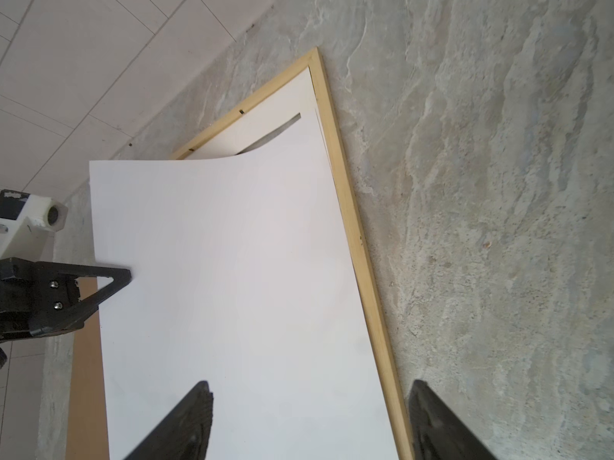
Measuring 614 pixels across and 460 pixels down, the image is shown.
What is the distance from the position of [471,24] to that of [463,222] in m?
0.187

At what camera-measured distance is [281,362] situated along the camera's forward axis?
290 mm

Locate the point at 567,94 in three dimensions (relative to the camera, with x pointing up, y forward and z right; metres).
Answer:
(0.101, 0.212, 0.210)

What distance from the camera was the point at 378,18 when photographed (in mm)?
322

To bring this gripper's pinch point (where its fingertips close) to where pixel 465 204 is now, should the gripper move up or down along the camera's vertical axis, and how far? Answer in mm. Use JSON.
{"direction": "up", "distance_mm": 77}

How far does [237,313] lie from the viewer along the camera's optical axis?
33.0 centimetres

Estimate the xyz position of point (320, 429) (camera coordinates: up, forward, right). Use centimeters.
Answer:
(-19.3, 25.2, 1.4)

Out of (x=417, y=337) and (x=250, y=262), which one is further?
(x=250, y=262)

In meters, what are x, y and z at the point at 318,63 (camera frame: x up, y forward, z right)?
(0.201, 0.348, 0.015)

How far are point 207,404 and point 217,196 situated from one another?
0.308 metres

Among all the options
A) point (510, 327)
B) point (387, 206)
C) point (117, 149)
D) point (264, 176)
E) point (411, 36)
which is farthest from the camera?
point (117, 149)

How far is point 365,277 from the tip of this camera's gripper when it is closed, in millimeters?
179

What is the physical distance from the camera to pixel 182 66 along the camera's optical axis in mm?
509

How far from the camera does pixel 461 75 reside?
258 millimetres

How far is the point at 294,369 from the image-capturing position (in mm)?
280

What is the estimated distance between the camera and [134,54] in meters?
0.479

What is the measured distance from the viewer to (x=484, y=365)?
19.8 centimetres

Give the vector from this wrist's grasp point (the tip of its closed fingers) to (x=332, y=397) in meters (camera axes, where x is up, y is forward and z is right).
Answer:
(-0.104, 0.162, 0.026)

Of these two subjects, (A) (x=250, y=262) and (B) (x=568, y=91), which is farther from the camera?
(A) (x=250, y=262)

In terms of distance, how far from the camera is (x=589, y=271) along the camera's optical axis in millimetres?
181

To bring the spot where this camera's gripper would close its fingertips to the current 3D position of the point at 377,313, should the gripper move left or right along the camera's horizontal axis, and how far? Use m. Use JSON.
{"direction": "right", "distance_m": 0.068}

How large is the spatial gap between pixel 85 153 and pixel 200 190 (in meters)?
0.496

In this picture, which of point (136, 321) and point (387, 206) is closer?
point (387, 206)

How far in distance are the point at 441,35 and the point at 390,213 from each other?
0.180 metres

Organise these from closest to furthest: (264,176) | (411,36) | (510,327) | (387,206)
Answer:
(510,327), (387,206), (411,36), (264,176)

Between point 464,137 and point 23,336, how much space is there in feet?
1.533

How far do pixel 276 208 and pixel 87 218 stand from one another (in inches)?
22.90
